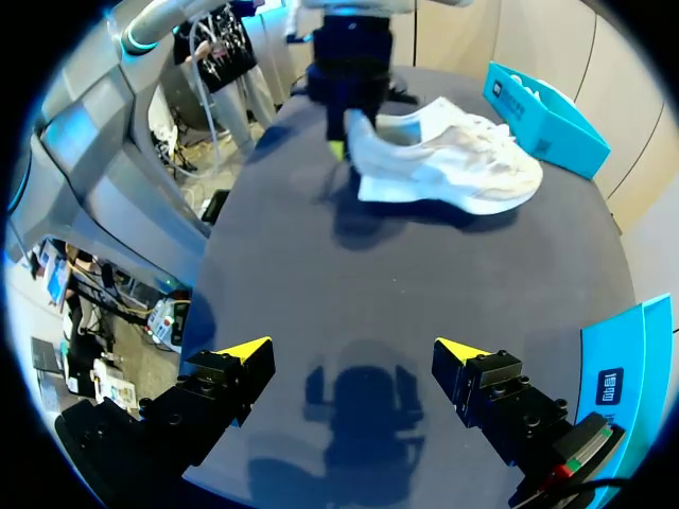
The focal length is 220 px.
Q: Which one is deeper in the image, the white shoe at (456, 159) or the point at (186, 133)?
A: point at (186, 133)
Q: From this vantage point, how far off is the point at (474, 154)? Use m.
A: 0.233
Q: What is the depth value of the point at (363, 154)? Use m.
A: 0.245
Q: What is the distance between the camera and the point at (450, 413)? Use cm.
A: 20.2
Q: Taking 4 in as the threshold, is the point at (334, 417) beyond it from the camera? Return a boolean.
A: True
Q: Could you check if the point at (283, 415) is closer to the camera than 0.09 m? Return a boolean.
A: False
